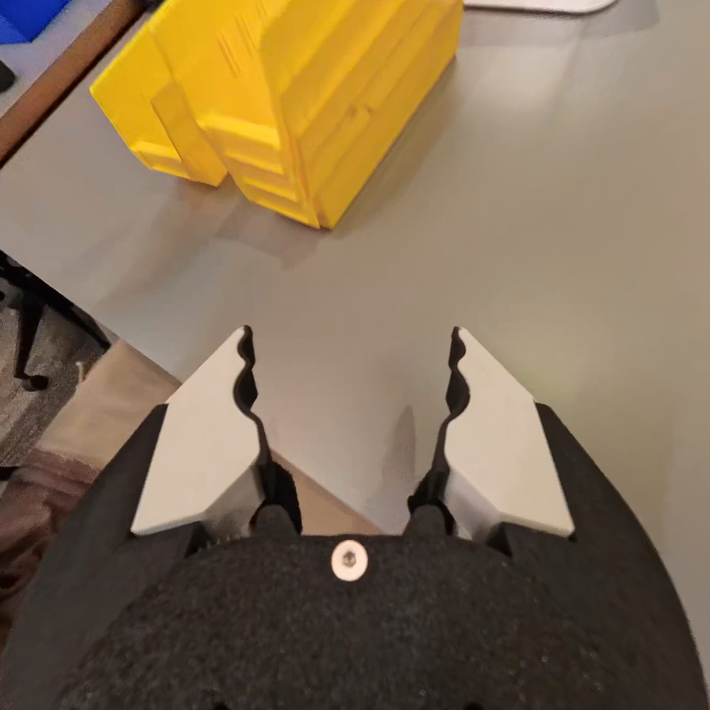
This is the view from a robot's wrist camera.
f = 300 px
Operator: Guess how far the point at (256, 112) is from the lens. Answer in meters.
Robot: The depth is 0.276 m.
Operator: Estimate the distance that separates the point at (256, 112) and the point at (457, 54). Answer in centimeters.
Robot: 25.0 cm or so.
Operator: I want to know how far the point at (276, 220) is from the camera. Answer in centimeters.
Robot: I'd estimate 32.8 cm.
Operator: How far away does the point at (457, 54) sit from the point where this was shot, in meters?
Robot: Estimated at 0.342 m.
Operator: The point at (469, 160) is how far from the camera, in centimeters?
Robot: The depth is 29.1 cm.
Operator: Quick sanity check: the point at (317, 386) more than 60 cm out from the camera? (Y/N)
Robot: N
